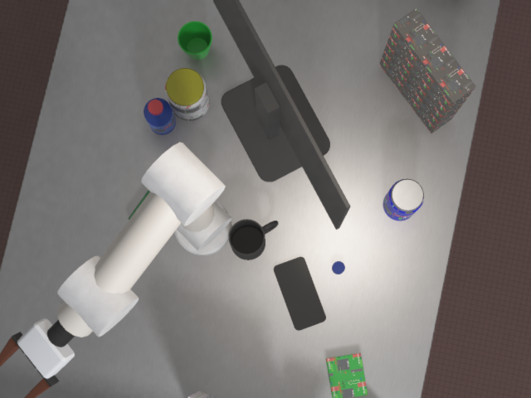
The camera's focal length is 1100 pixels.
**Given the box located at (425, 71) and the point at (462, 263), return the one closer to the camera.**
the box located at (425, 71)

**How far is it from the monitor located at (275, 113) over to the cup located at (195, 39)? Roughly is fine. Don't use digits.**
thirty-seven centimetres

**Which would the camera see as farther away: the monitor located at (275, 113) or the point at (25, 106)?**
the point at (25, 106)

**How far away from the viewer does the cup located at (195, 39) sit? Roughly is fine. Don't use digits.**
two hundred forty centimetres

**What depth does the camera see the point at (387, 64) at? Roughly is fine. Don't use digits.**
two hundred thirty-two centimetres

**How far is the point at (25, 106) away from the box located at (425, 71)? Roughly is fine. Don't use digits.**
one hundred forty-eight centimetres

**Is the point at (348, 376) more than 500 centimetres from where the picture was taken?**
no

